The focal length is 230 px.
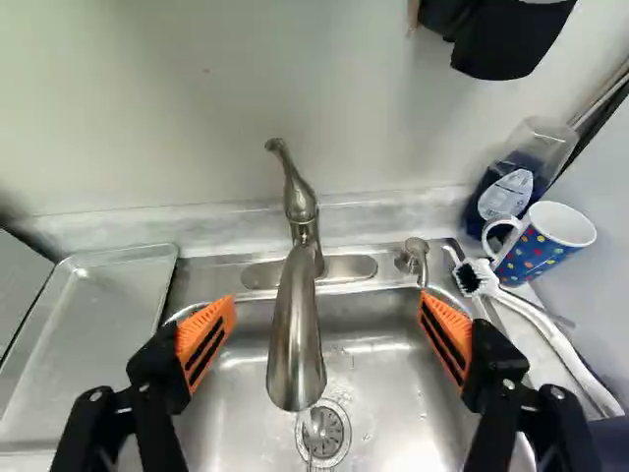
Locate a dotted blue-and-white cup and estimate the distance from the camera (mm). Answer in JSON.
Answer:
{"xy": [547, 244], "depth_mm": 328}

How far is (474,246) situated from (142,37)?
598 mm

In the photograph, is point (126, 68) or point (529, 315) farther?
point (529, 315)

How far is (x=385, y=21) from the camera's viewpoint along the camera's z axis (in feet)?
0.837

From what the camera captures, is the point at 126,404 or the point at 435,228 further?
the point at 435,228

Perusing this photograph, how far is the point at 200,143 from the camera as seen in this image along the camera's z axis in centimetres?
34.5

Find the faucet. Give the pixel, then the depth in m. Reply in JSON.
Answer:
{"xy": [298, 324], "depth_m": 0.196}

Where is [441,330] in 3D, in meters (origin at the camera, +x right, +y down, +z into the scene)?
(0.073, 0.052, 0.144)

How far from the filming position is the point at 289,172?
0.288m

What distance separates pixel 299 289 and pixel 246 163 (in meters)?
0.262

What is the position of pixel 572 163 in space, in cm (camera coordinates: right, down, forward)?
(38.9, -12.9, 35.6)

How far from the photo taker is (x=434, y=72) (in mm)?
300

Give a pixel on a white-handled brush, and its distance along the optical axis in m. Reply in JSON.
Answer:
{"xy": [536, 319], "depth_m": 0.373}

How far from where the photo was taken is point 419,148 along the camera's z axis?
0.389 metres

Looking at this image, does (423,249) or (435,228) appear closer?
(423,249)

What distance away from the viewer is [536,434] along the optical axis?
10.2 centimetres

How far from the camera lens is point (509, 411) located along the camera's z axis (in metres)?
0.093

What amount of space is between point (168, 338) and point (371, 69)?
349mm

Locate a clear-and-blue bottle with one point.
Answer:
[513, 182]

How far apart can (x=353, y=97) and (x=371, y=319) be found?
404mm

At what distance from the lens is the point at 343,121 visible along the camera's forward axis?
340 mm
